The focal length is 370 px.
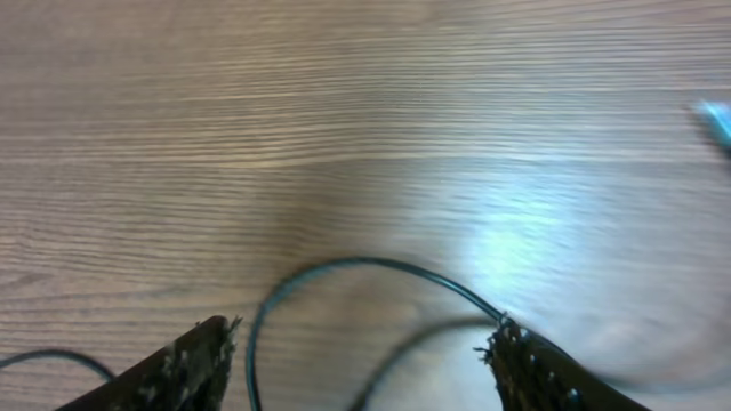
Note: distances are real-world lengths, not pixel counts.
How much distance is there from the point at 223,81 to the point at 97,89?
0.10 meters

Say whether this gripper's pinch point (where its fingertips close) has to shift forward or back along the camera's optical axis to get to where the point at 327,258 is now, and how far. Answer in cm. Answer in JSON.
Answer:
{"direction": "forward", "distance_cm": 13.6}

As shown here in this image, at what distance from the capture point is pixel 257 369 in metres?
0.23

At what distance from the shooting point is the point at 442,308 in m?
0.22

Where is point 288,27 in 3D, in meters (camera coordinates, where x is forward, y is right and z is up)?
(0.246, -0.052, 0.118)

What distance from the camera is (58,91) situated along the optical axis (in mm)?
265

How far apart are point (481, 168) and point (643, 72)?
4.28 inches

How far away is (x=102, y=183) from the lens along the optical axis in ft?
0.84

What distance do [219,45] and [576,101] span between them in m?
0.23

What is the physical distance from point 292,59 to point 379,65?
0.06 metres

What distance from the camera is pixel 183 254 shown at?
0.24 metres

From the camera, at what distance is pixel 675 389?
0.20m

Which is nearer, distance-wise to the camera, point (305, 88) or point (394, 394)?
point (394, 394)

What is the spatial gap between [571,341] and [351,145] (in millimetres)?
173

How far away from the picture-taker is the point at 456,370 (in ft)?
0.71

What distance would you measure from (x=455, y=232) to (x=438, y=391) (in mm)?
94

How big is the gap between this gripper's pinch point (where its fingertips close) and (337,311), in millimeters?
137

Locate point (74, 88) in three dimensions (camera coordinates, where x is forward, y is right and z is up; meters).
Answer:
(0.264, -0.210, 0.085)

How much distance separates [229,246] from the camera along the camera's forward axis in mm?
240

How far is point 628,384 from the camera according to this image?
20.4 cm

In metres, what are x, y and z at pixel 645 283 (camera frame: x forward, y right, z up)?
(0.207, 0.157, -0.044)

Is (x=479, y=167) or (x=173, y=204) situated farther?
(x=173, y=204)

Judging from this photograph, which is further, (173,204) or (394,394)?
(173,204)

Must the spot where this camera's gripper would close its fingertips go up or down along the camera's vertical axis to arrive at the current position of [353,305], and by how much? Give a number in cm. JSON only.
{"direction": "down", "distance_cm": 2.7}

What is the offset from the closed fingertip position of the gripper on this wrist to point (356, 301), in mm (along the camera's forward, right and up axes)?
(131, -5, -25)
